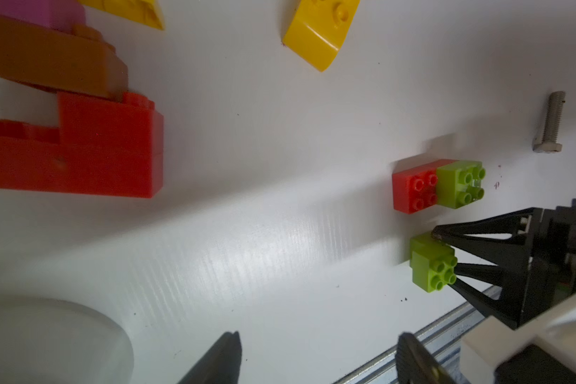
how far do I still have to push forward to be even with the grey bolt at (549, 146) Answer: 215 mm
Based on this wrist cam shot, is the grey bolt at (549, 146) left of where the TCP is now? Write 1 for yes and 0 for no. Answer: 0
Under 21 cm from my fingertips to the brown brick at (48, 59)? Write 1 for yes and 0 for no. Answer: 1
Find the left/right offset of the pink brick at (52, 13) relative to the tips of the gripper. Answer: 100 mm to the left
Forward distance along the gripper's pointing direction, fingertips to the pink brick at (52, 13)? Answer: 49 mm
